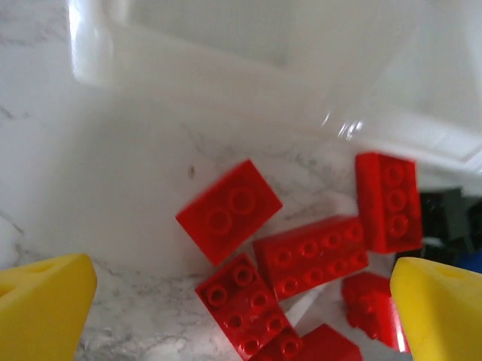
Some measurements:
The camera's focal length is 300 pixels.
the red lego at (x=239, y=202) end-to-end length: 47 millimetres
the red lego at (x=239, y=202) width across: 33 millimetres
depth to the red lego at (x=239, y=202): 151 millimetres
